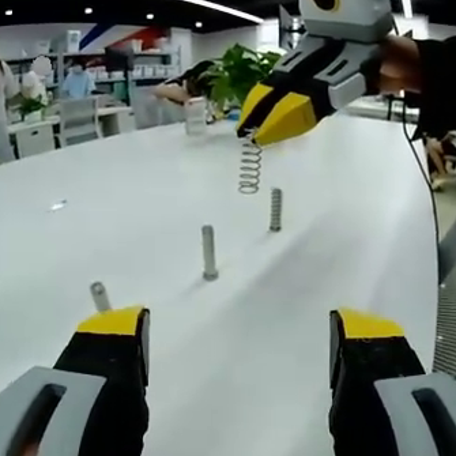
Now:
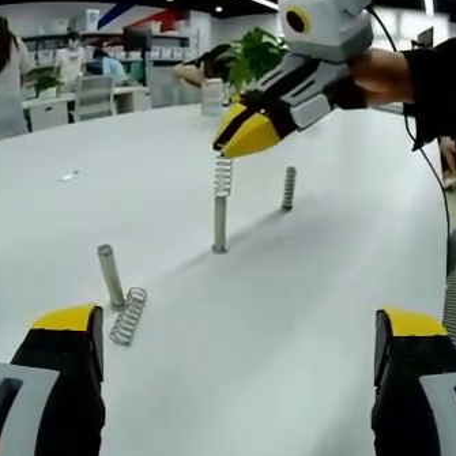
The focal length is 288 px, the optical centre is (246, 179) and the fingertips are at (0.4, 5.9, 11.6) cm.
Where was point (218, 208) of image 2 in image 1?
[206, 237]
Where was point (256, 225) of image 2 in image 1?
[245, 248]
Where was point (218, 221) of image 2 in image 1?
[207, 248]
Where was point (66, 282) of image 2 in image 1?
[63, 314]
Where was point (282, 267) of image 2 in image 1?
[273, 290]
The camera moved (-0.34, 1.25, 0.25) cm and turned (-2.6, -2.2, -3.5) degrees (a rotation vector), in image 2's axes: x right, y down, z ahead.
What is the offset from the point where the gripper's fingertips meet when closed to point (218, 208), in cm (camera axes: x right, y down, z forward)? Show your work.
Same point in image 1: (206, 237)
Lens distortion: small
Without the rotation = (206, 237) rotated by (2.6, 2.2, 3.5) degrees = (214, 221)
Disparity in y = 221 - 208 = 13 px
Pixels from centre = 221 - 179 = 42 px
Depth = (focal length * move down - pixels from centre * move ahead) / disparity = (288 * 1.25 - 42 * 0.25) / 13 = (360 - 10.5) / 13 = 349.5 / 13 = 26.9 cm
Right of the camera = (x - centre x) * depth / focal length = (218 - 246) * 26.9 / 288 = -2.6 cm
Down from the camera = (y - centre y) * depth / focal length = (208 - 179) * 26.9 / 288 = 2.7 cm
From the fingertips = (right, down, depth) - fingertips = (-2.6, 2.7, 26.9) - (0.4, 5.9, 11.6) = (-3.0, -3.2, 15.3) cm
If I closed now, would that point be between the fingertips? no
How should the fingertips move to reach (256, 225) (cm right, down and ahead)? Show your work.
Same point in image 1: (245, 248)
Lens distortion: small
Without the rotation = (245, 248) rotated by (2.6, 2.2, 3.5) degrees = (252, 234)
Disparity in y = 234 - 225 = 9 px, too small to triangulate
Depth by eye: about 34.7 cm
Right of the camera = (x - centre x) * depth / focal length = (256 - 246) * 34.7 / 288 = 1.2 cm
Down from the camera = (y - centre y) * depth / focal length = (225 - 179) * 34.7 / 288 = 5.5 cm
From the fingertips = (right, down, depth) - fingertips = (1.2, 5.5, 34.7) - (0.4, 5.9, 11.6) = (0.8, -0.4, 23.1) cm
If I closed now, would that point be between the fingertips? no
